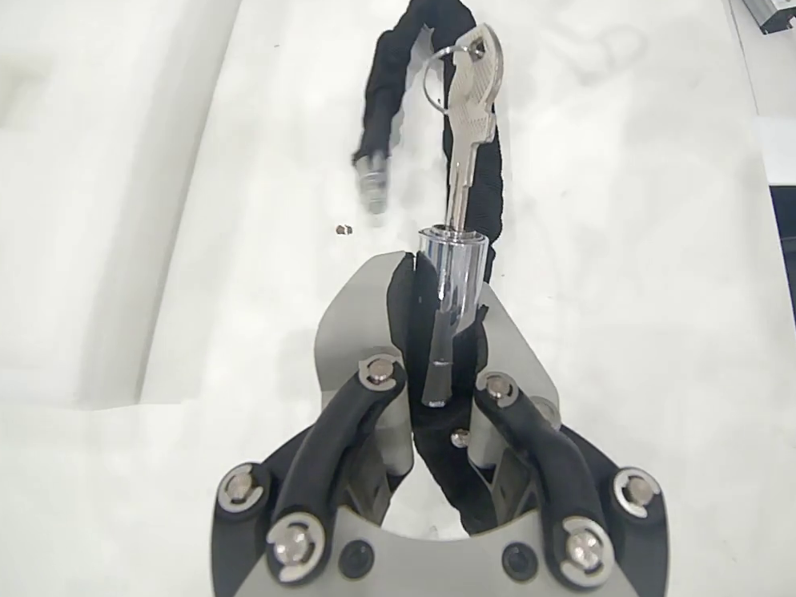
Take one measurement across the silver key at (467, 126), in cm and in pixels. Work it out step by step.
Physical size ~ 1.3 cm
Edge pixels: (450, 124), (495, 130)
Apparent size = sqrt((495 - 450)**2 + (130 - 124)**2) = 45 px
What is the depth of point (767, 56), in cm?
104.8
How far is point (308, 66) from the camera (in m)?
0.242
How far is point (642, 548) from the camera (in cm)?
6.1
